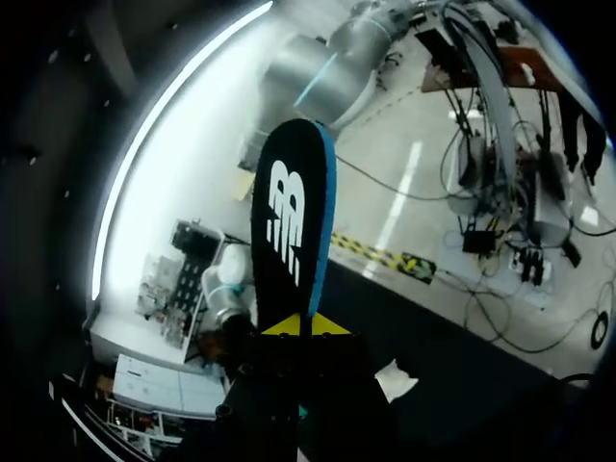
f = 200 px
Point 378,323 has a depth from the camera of 0.52 meters.
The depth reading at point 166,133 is 2.18 meters.
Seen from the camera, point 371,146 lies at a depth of 2.09 meters.
